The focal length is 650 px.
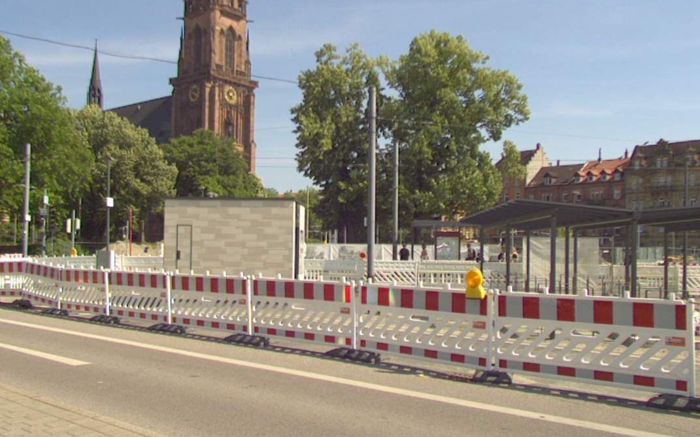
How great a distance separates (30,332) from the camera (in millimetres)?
11310

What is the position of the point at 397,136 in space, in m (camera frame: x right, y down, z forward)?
(4.35, -7.49, 61.64)

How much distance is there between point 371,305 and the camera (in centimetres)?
921

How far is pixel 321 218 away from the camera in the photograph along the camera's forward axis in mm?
61765

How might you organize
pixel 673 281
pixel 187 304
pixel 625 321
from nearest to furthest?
pixel 625 321
pixel 187 304
pixel 673 281

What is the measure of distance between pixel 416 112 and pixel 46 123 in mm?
32969

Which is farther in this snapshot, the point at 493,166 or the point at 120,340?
the point at 493,166

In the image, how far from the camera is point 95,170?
209 ft

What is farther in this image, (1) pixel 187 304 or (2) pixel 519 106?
(2) pixel 519 106

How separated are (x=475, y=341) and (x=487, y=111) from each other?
1781 inches

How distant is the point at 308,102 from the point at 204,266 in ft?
156

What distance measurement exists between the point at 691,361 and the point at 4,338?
34.4 feet

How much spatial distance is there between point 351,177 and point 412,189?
5.38m

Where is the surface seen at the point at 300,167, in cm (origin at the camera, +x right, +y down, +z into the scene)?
(-450, -445, 5860)

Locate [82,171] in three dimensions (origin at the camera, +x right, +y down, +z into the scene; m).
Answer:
(-25.37, -4.33, 60.31)

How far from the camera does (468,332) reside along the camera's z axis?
14.0 m

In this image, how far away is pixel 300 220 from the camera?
19.7 meters

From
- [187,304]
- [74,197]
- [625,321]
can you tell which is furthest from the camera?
[74,197]

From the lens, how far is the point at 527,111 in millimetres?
57742

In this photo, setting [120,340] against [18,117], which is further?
[18,117]

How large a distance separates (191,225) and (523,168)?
4650cm

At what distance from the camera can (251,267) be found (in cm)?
1781

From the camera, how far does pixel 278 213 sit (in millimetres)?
17866
